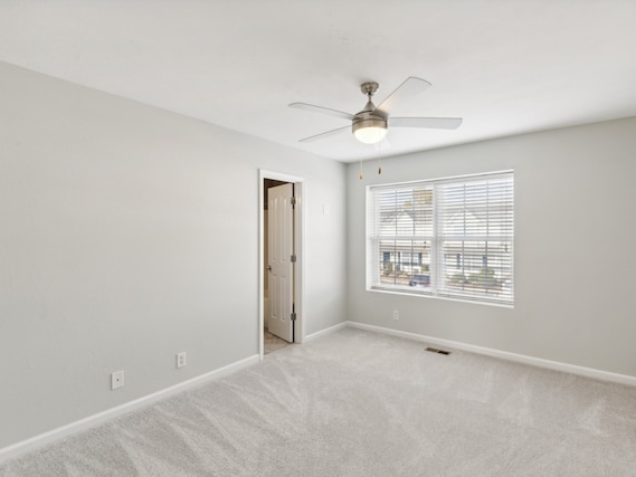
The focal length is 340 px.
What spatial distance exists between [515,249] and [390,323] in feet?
6.05

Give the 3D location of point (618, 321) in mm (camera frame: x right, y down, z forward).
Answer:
(2773, 762, 3069)

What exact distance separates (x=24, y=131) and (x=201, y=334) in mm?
2029

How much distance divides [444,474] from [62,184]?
10.0ft

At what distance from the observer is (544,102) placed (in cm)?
268

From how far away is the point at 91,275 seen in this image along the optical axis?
2546 mm

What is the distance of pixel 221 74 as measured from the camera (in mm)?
2301

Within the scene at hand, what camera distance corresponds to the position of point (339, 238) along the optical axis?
16.3 feet

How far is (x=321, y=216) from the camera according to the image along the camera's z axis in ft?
15.2

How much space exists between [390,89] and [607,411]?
297 cm

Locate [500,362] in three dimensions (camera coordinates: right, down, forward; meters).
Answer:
(1.95, 1.33, 3.61)

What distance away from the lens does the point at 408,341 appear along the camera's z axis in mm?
4371

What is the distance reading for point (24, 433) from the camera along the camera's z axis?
226 cm

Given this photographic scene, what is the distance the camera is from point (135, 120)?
2.79 meters

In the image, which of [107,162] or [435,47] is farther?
[107,162]

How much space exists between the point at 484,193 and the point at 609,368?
6.78 feet

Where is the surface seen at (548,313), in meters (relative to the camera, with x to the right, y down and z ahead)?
(2.36, 0.77, 3.44)

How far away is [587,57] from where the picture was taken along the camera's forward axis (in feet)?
6.56

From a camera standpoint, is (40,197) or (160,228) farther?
(160,228)

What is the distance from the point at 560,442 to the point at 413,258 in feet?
8.48

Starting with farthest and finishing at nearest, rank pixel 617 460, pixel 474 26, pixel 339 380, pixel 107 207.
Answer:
pixel 339 380 → pixel 107 207 → pixel 617 460 → pixel 474 26

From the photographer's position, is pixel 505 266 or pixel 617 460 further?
pixel 505 266

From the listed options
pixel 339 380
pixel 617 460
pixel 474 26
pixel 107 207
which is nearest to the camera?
pixel 474 26
